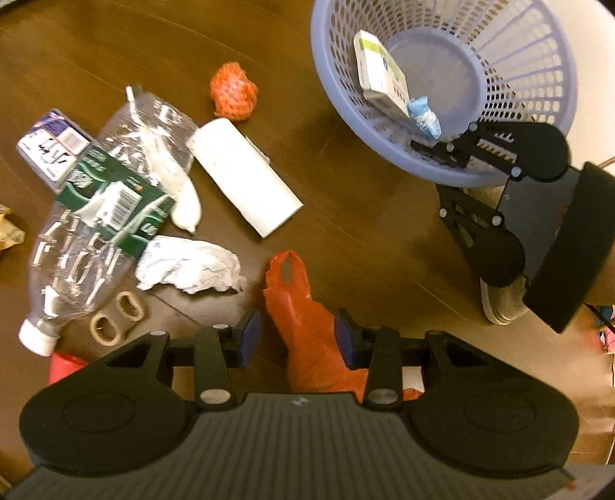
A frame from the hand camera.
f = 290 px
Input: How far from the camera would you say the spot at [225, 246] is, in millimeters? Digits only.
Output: 193
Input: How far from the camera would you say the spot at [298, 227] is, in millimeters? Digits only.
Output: 214
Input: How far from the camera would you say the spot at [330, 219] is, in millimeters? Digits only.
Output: 224
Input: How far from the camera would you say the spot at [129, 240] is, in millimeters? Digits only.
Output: 164
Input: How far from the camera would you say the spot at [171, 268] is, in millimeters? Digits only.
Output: 164
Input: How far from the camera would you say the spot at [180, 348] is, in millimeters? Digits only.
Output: 89
